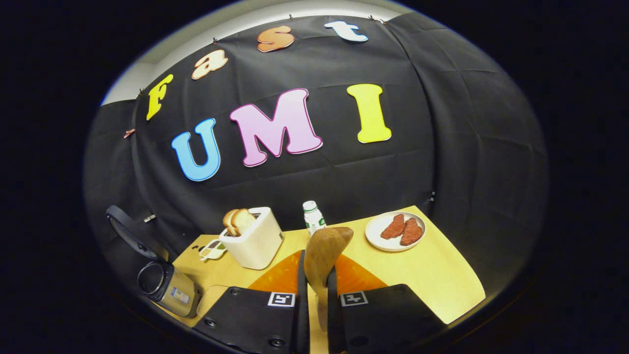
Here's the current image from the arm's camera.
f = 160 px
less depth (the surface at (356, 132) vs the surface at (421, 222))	The surface at (421, 222)
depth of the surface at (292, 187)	69.8 centimeters
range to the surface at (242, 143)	62.3 centimeters
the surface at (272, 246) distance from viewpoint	49.3 centimeters
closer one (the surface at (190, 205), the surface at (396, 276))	The surface at (396, 276)
